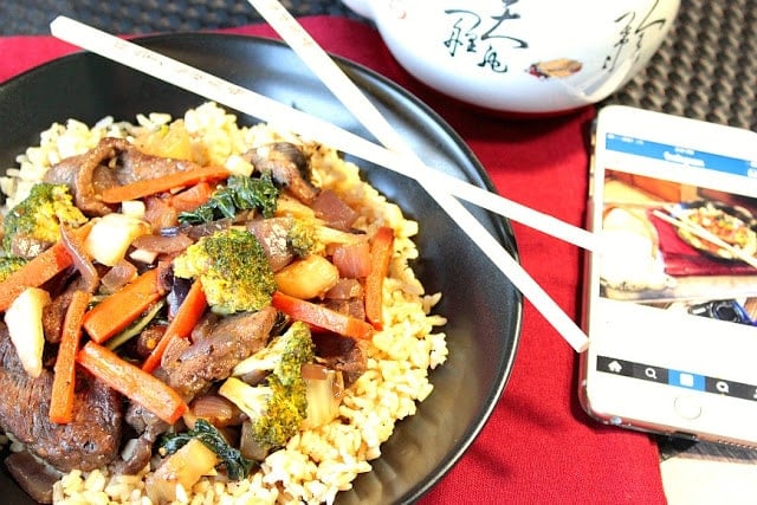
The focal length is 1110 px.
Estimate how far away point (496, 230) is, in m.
0.420
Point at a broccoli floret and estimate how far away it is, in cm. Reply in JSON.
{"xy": [277, 389], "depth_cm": 37.6}
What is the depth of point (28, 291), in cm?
39.2
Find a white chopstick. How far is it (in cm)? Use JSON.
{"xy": [305, 124], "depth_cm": 41.6}
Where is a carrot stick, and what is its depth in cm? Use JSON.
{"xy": [68, 360], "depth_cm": 38.3}
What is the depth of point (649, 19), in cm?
43.3
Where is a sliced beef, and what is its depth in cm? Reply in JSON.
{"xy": [109, 172], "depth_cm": 44.0}
